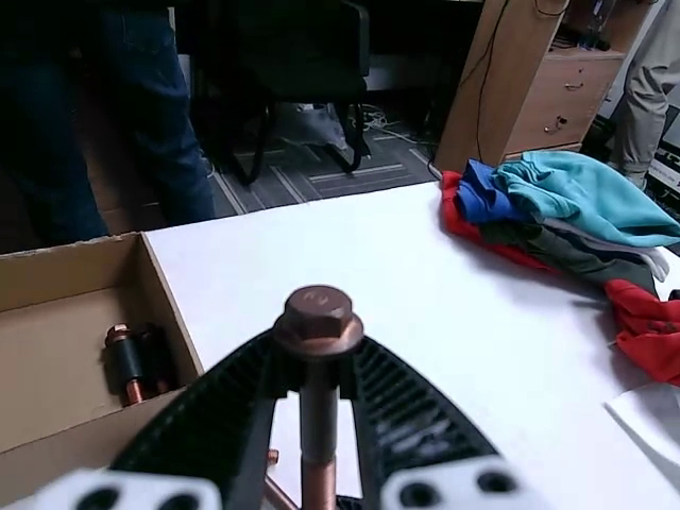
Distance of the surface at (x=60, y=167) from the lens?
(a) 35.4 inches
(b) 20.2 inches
(a) 35.4 inches

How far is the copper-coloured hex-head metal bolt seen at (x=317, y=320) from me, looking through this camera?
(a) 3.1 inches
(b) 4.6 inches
(b) 4.6 inches

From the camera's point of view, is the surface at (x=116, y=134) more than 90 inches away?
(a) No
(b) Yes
(a) No

